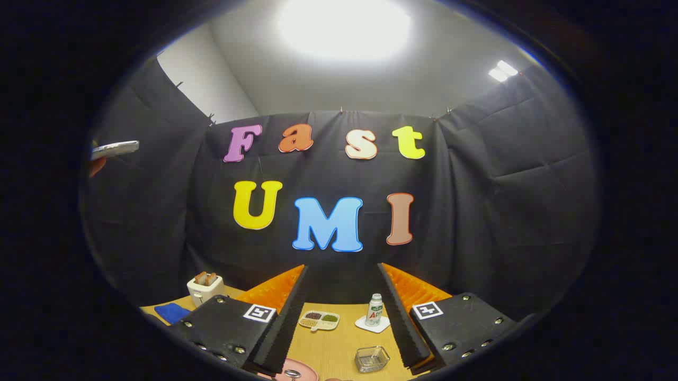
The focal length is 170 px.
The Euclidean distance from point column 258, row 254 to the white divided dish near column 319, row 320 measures 482 millimetres.
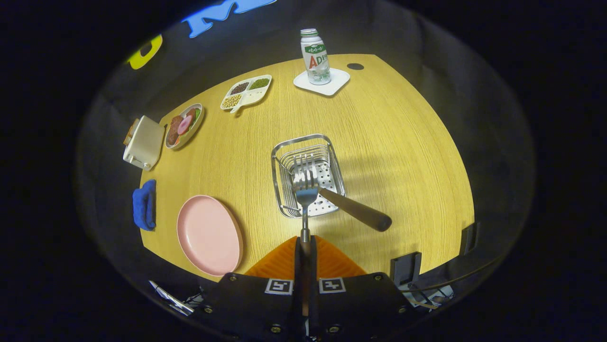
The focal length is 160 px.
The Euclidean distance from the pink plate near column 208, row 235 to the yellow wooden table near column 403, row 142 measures 454 millimetres.
